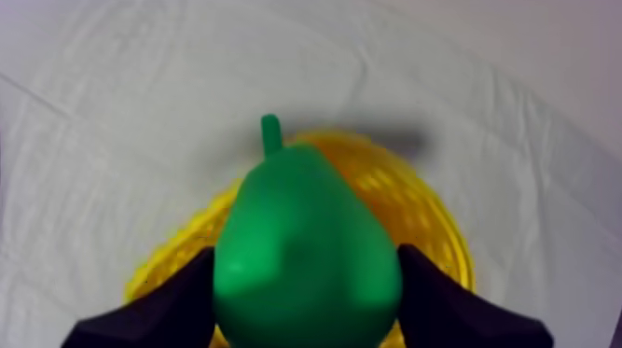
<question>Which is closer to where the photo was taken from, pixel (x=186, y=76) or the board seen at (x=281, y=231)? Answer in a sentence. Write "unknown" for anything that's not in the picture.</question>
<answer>unknown</answer>
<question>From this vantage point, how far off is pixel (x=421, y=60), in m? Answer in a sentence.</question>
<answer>Relative to the camera, pixel (x=421, y=60) sits at a depth of 0.33 meters.</answer>
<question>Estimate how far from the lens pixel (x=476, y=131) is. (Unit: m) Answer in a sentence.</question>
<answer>Relative to the camera, pixel (x=476, y=131) sits at a depth of 0.33 meters.</answer>
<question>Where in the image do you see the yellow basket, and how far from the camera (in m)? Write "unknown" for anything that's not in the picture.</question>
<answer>(x=435, y=224), 0.22 meters</answer>
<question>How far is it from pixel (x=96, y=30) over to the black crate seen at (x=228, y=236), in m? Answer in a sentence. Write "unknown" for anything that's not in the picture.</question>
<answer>unknown</answer>
